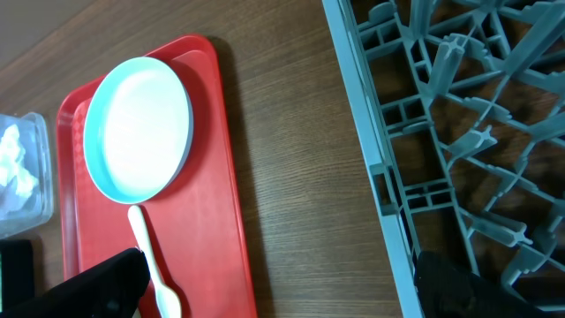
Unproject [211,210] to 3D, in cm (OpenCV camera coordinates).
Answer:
(-7.7, 5.9, 32.3)

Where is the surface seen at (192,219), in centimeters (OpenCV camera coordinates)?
(-10.1, 7.1, 33.3)

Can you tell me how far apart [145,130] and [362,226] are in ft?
0.963

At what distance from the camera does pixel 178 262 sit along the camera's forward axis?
33.6cm

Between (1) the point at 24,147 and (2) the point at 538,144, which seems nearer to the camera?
(2) the point at 538,144

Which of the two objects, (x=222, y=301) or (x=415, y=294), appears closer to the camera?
(x=415, y=294)

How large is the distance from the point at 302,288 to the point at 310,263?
0.084 feet

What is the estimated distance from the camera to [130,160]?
0.382 metres

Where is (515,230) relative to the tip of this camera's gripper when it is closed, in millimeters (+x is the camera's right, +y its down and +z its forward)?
(124, 3, 55)

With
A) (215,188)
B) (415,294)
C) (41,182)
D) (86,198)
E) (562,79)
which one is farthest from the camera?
(41,182)

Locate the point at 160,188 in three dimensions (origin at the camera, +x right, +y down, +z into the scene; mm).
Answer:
(-141, 36, 339)

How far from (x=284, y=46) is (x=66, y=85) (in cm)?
38.1

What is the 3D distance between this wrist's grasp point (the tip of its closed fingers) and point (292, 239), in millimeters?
195

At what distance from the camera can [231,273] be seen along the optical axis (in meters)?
0.306

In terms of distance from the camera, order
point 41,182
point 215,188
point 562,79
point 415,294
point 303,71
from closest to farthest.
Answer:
point 415,294 < point 562,79 < point 303,71 < point 215,188 < point 41,182

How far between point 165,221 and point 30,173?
283 millimetres

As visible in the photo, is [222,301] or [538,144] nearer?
[538,144]

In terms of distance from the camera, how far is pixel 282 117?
299 millimetres

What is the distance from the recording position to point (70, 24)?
1.541ft

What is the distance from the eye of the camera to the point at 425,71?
235 millimetres

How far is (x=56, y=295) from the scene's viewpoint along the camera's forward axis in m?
0.061

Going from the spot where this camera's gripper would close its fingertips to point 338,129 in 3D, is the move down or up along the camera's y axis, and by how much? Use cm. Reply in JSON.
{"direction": "up", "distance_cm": 6.2}

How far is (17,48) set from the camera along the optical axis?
52.7cm

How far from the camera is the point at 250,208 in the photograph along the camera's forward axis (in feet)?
1.002

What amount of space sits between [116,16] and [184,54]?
161 mm

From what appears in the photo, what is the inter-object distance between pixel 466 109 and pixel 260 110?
19.0 centimetres

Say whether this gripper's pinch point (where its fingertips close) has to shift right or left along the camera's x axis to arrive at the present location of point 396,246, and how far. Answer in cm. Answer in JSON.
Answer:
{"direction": "right", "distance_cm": 6.3}
